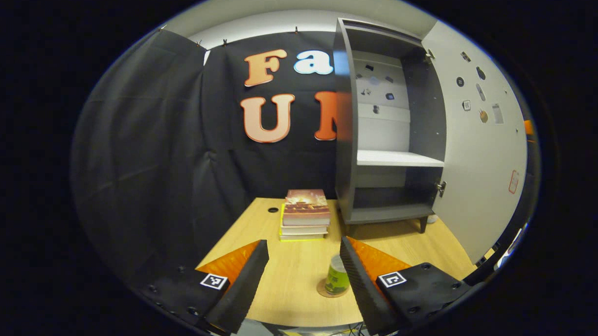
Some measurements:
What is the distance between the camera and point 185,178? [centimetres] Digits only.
69.6

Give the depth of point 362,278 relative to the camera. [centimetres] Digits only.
7.0

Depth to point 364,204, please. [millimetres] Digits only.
546

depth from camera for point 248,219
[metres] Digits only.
0.703

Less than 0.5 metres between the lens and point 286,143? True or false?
false

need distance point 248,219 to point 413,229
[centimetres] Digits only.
77.4

